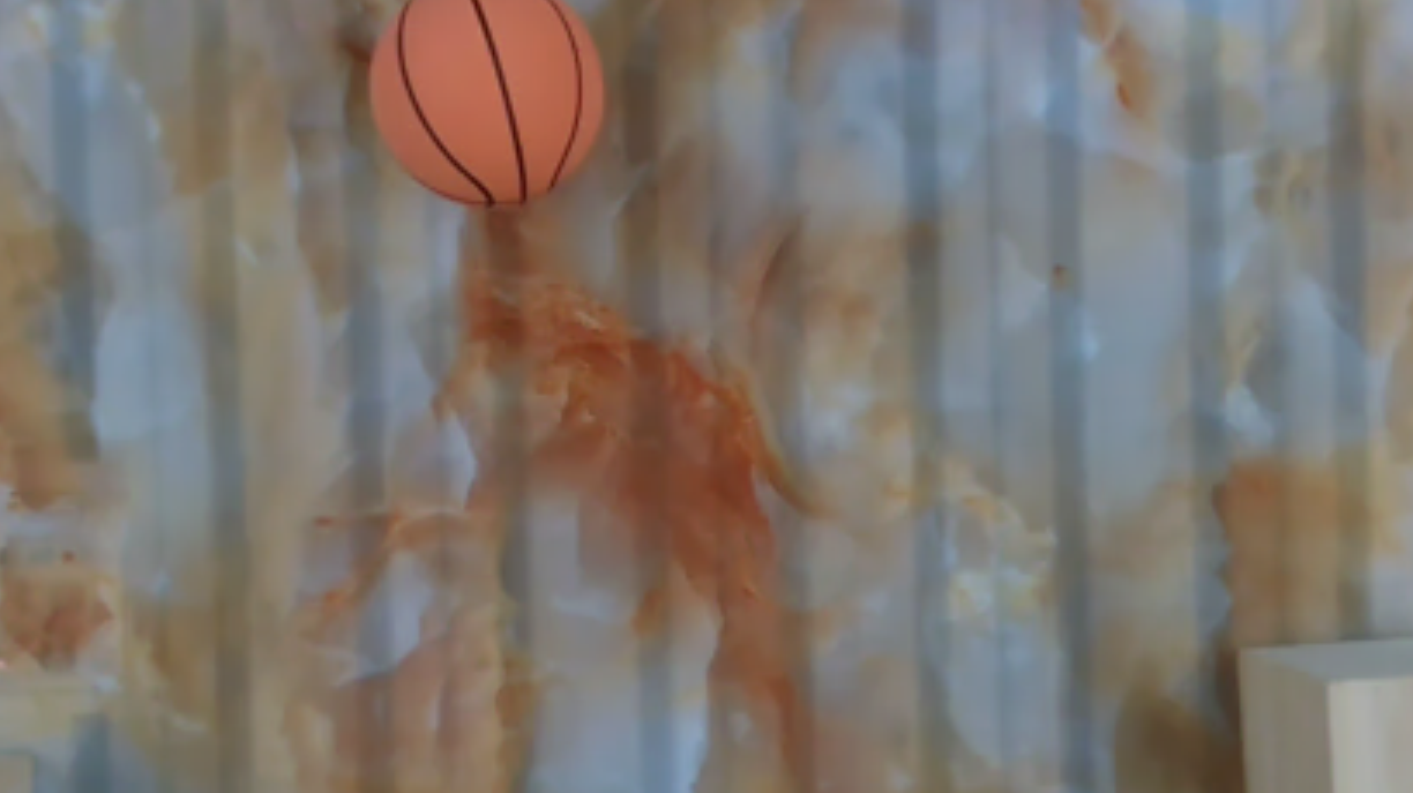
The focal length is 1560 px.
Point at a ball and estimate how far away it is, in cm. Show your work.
Pixel: (486, 77)
Edges: (406, 6), (572, 172)
Size in pixels = √((572 - 406)² + (172 - 6)²) = 235 px
Physical size ≈ 5.8 cm
Distance from the camera = focal length × physical size / size in pixels = 1560 × 5.8 / 235 = 38.5 cm
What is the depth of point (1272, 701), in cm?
42.6
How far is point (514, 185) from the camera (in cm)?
40.3
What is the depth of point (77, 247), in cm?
44.3
